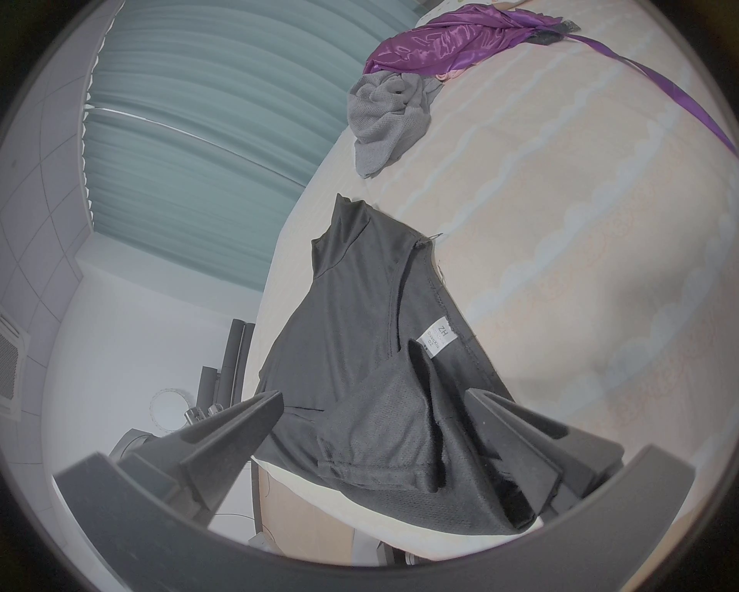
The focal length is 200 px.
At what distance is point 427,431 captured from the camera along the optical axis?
0.110 meters

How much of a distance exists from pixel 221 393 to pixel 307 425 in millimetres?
2182

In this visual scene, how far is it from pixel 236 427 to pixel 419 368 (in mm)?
116

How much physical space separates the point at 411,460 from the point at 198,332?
8.675 ft

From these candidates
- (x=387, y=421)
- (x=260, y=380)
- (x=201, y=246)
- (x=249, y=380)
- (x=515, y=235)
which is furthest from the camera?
(x=201, y=246)

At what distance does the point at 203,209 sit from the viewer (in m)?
1.487

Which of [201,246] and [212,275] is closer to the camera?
[201,246]

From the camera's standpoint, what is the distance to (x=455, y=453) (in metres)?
0.092

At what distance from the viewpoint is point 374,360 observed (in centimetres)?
18.4

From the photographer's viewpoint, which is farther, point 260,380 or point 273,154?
point 273,154

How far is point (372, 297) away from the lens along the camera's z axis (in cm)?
21.5

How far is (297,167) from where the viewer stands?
4.457ft

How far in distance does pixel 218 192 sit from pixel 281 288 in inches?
61.53

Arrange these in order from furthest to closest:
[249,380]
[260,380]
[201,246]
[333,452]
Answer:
[201,246] → [249,380] → [260,380] → [333,452]

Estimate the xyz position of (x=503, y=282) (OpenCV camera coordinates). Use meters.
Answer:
(0.088, -0.009, 0.116)

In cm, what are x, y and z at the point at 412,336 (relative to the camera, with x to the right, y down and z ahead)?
(3.6, 3.4, 16.0)

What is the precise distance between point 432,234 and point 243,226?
214.8cm

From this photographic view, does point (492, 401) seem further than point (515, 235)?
No

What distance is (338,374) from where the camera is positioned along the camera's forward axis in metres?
0.222

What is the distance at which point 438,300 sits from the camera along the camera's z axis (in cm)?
15.1

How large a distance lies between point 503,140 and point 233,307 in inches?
107.93

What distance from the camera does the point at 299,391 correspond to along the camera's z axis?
29.9 centimetres

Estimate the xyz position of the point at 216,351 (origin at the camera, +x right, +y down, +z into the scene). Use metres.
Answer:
(-1.751, 0.638, 1.889)
